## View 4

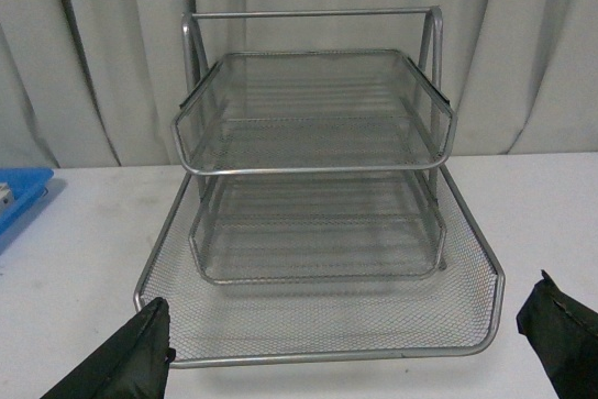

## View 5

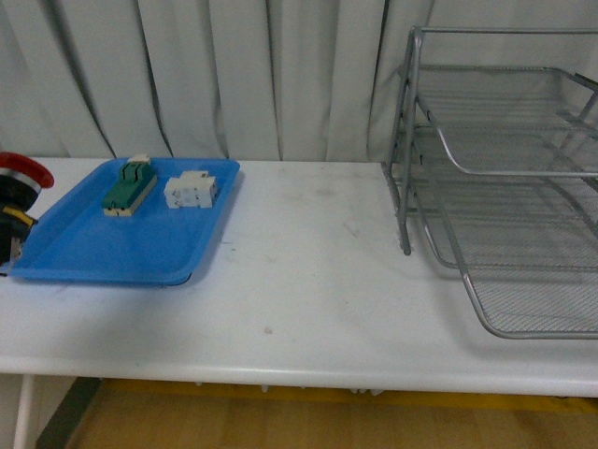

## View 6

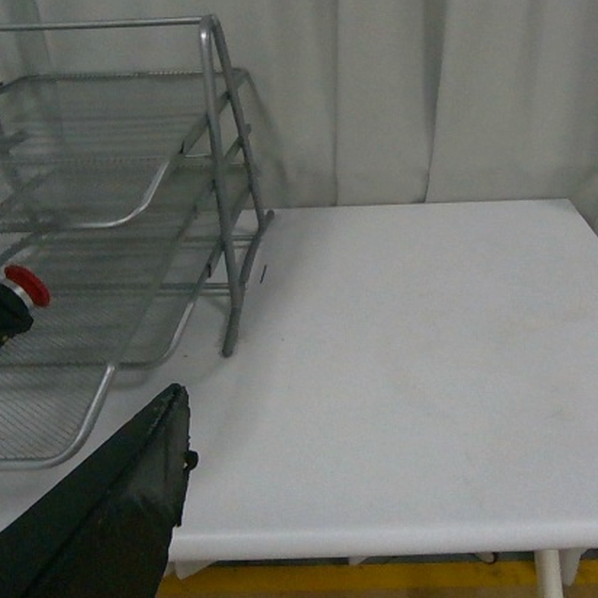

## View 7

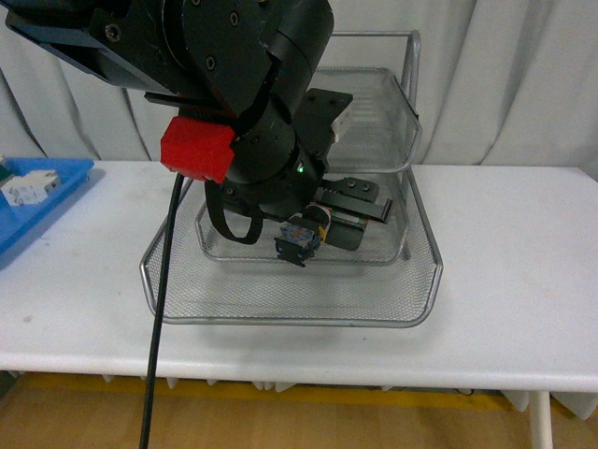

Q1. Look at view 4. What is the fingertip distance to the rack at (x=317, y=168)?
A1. 27.7 cm

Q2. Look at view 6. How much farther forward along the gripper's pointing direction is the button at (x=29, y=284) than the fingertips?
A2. 25.1 cm

